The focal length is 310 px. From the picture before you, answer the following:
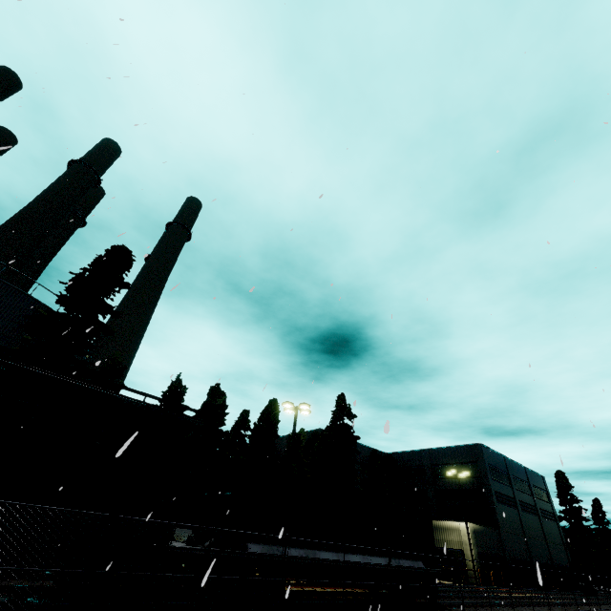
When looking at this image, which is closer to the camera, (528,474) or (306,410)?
(306,410)

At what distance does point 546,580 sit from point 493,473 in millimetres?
13214

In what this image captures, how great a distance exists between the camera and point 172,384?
42.7 metres

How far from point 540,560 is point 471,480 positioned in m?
14.1

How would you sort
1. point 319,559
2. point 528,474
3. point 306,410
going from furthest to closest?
point 528,474, point 306,410, point 319,559

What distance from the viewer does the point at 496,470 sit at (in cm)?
4403

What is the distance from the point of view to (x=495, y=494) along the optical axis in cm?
4072

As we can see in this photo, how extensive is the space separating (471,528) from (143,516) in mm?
38221

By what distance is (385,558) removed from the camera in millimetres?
13641

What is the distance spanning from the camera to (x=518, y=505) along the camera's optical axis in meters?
43.5

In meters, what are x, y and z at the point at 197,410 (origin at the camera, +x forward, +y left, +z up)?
(11.01, 3.90, -3.80)

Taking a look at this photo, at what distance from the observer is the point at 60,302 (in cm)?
1884

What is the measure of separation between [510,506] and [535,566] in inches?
266

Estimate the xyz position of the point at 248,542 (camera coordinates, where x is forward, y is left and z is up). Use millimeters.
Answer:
(10289, 1913, -7990)

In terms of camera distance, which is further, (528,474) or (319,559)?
(528,474)

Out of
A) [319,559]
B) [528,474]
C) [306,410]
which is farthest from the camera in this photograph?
[528,474]

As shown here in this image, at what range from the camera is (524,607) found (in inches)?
736

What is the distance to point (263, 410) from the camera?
125 feet

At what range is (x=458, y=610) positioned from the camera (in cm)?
1485

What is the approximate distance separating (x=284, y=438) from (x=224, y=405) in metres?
16.5

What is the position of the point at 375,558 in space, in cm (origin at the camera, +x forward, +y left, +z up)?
(1329, -305, -1098)

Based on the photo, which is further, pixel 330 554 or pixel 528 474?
pixel 528 474

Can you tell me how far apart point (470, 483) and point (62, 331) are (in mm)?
49852
